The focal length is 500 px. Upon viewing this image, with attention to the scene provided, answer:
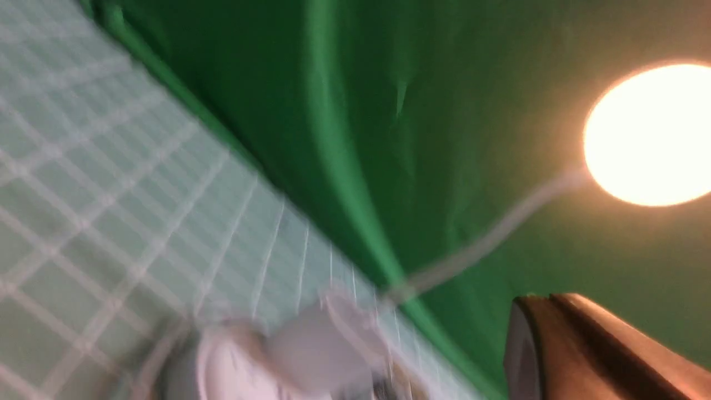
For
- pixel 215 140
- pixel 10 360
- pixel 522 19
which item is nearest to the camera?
pixel 10 360

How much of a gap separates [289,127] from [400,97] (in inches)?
5.56

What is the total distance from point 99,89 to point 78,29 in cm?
9.7

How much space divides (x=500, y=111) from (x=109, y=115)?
41.1cm

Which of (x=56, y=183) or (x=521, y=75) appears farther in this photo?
(x=521, y=75)

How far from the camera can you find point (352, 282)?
0.675 metres

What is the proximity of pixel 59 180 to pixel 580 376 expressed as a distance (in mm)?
358

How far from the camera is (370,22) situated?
561 mm

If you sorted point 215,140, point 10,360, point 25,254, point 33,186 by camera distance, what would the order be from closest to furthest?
point 10,360 < point 25,254 < point 33,186 < point 215,140

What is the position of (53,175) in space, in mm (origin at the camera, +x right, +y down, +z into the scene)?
(-207, -21, 344)

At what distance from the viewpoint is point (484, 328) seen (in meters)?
0.731

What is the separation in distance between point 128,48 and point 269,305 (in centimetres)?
34.6

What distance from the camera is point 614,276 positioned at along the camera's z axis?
25.70 inches

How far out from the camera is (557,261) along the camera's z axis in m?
0.660

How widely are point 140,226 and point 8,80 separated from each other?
0.471 ft

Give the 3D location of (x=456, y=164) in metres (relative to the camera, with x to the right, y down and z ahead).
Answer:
(0.122, -0.051, 0.615)

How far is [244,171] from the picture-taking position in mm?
630

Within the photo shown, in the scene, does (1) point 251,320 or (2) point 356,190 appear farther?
(2) point 356,190

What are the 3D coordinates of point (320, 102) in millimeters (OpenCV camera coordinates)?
(-44, -124, 597)

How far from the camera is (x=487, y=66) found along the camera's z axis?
0.563 meters

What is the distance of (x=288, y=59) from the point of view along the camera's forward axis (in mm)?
577

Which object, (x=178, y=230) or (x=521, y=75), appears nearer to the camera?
(x=178, y=230)

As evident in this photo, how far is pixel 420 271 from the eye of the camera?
694 millimetres
